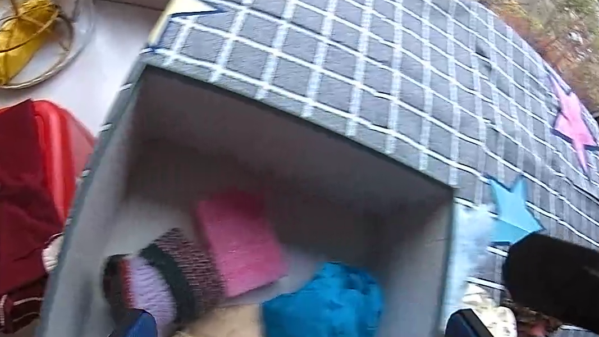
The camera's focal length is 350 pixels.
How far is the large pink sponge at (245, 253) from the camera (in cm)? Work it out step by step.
Actual size ≈ 7.1 cm
Edges: (221, 194), (260, 287)
Size in the image = √((260 − 221)² + (287 − 194)²) = 101 px
Depth = focal length × actual size ÷ size in the image = 350 × 7.1 ÷ 101 = 24.6 cm
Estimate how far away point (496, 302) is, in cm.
34.3
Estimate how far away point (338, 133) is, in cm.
19.0
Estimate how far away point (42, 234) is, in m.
0.393
